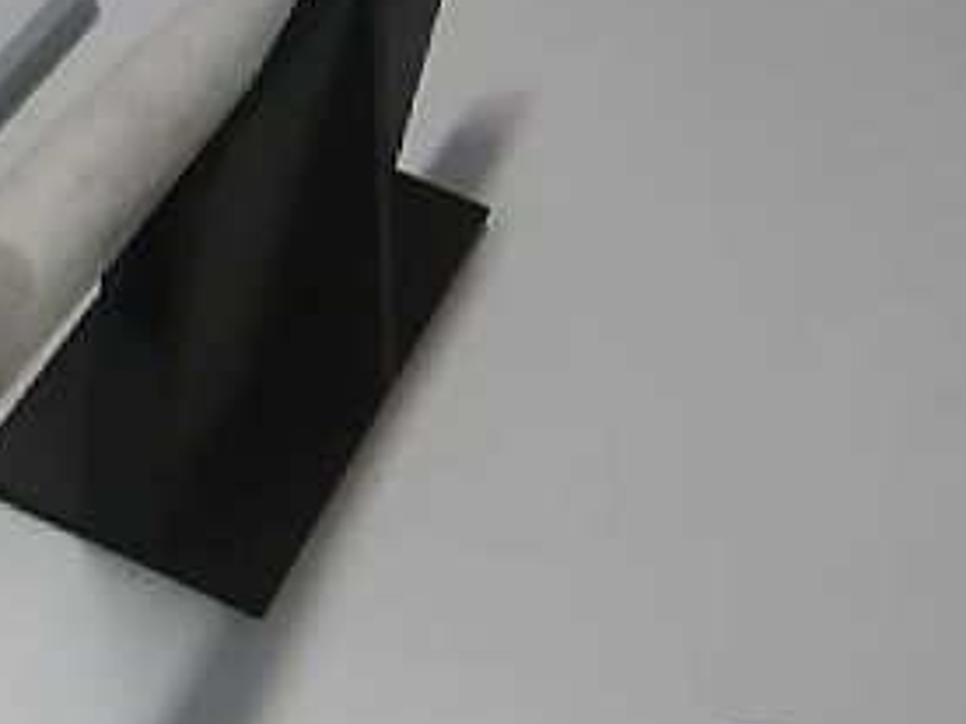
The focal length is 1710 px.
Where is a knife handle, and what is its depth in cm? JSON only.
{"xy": [92, 173], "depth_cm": 26.0}
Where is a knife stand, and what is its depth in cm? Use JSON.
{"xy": [281, 281], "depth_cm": 39.6}
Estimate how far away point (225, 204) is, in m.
0.321
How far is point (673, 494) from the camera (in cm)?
43.5
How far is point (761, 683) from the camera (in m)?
0.404
